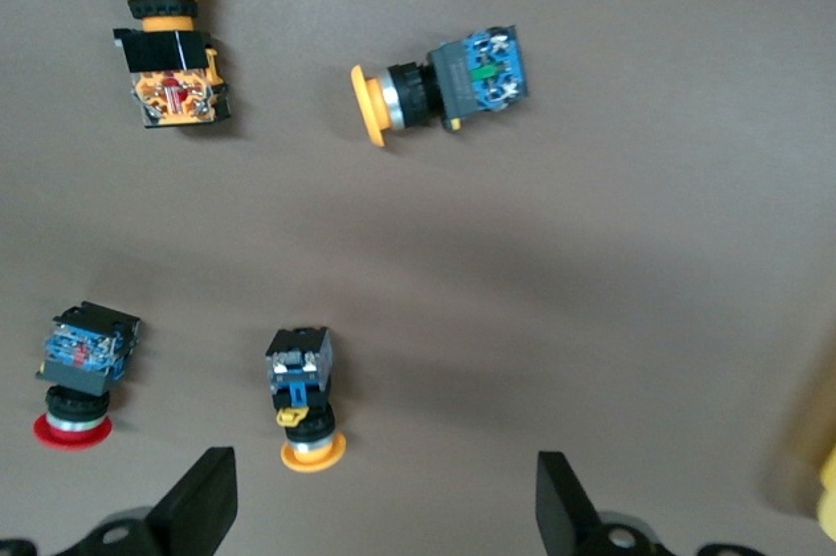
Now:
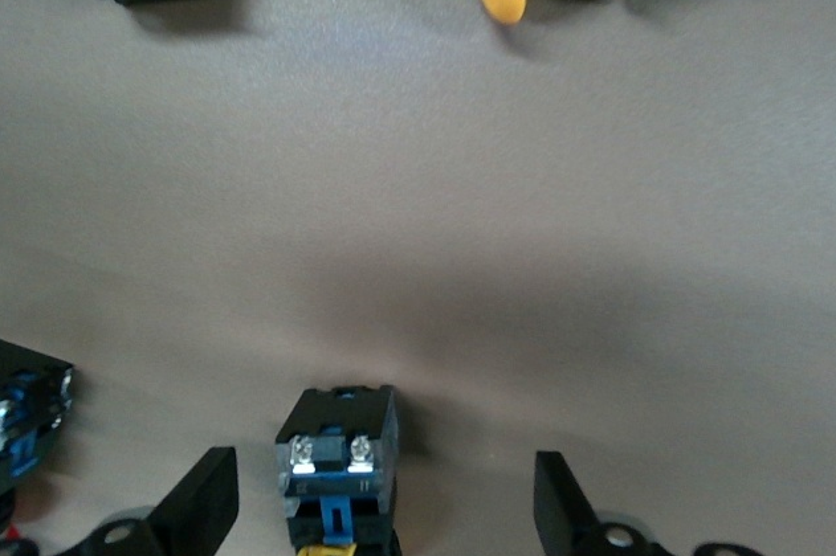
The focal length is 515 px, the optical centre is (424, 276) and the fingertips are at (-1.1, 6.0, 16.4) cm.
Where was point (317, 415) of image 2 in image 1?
[286, 342]
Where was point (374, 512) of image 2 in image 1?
[317, 390]
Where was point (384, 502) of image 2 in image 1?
[323, 385]
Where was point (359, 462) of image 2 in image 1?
[308, 365]
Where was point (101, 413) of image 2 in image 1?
[157, 346]
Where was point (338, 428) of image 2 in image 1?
[297, 348]
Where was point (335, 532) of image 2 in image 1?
[297, 401]
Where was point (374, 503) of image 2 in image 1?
[317, 386]
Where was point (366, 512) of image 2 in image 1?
[313, 391]
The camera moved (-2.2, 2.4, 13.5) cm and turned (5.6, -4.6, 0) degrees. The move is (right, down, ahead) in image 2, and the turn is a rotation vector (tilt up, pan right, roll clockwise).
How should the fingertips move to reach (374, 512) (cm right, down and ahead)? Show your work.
Match in image 1: (317, 390)
Lens distortion: small
Corrected for the turn = (317, 390) rotated by (-5.6, 4.6, 0) degrees = (357, 442)
Parallax in y = 442 - 512 = -70 px
Pixels from centre = 442 - 276 = 166 px
Depth = (focal length * move down - pixels from centre * move ahead) / parallax = (515 * 2.4 - 166 * 13.5) / (-70) = (1236 - 2241) / (-70) = -1005 / (-70) = 14.4 cm
Right of the camera = (x - centre x) * depth / focal length = (374 - 424) * 14.4 / 515 = -1.4 cm
Down from the camera = (y - centre y) * depth / focal length = (512 - 276) * 14.4 / 515 = 6.6 cm
From the fingertips = (right, down, depth) - fingertips = (-1.4, 6.6, 14.4) - (-1.1, 6.0, 16.4) = (-0.3, 0.6, -2.0) cm
Between the fingers? yes
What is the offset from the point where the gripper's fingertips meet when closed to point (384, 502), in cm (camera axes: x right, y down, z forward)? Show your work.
Match in image 1: (323, 385)
Lens distortion: small
Corrected for the turn = (323, 385) rotated by (-5.6, 4.6, 0) degrees = (363, 437)
Parallax in y = 437 - 502 = -65 px
Pixels from centre = 437 - 276 = 161 px
Depth = (focal length * move down - pixels from centre * move ahead) / parallax = (515 * 2.4 - 161 * 13.5) / (-65) = (1236 - 2173.5) / (-65) = -937.5 / (-65) = 14.4 cm
Right of the camera = (x - centre x) * depth / focal length = (384 - 424) * 14.4 / 515 = -1.1 cm
Down from the camera = (y - centre y) * depth / focal length = (502 - 276) * 14.4 / 515 = 6.3 cm
From the fingertips = (right, down, depth) - fingertips = (-1.1, 6.3, 14.4) - (-1.1, 6.0, 16.4) = (0.0, 0.3, -2.0) cm
Between the fingers? yes
